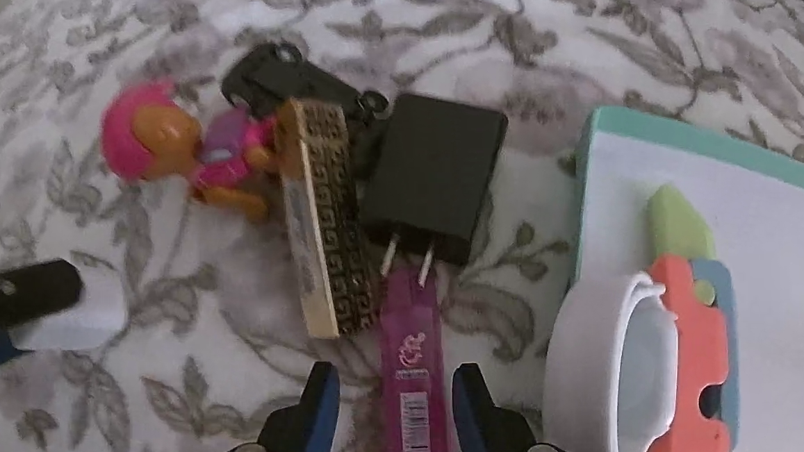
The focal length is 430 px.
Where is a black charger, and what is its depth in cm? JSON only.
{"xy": [431, 178], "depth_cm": 13.3}
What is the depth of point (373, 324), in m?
0.14
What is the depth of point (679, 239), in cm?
12.6
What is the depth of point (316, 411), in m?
0.10
